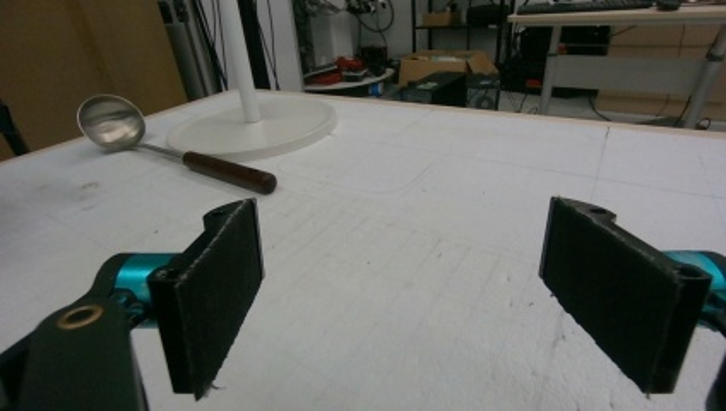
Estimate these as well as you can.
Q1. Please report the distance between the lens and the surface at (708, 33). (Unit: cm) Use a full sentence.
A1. The estimated depth of the surface at (708, 33) from the camera is 191.6 cm.

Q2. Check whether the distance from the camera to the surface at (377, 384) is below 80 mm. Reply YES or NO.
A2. NO

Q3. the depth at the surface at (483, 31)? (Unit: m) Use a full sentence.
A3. Looking through the camera, the surface at (483, 31) is about 2.846 m away.

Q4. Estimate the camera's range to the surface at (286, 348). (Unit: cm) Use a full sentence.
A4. Along the camera's viewing axis, the surface at (286, 348) is 18.1 cm out.

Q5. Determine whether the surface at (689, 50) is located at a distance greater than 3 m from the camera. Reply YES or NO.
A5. NO

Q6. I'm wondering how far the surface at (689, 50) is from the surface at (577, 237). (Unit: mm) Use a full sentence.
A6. The distance separating the surface at (577, 237) and the surface at (689, 50) is roughly 2673 mm.

